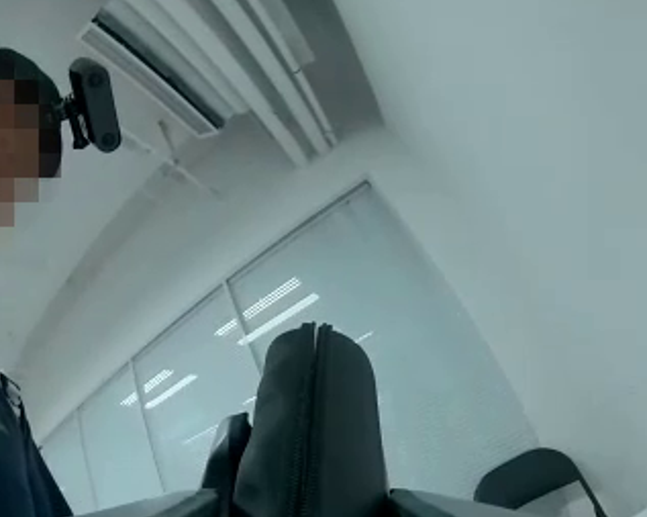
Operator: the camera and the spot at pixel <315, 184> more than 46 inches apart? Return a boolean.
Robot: True
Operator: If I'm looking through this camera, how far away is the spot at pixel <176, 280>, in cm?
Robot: Approximately 227.6 centimeters.
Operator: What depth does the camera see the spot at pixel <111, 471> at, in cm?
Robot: That's 186.7 centimeters.
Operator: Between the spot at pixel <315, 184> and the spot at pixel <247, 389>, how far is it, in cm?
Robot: Looks like 137.2 centimeters.
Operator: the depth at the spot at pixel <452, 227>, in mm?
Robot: 1578 millimeters.
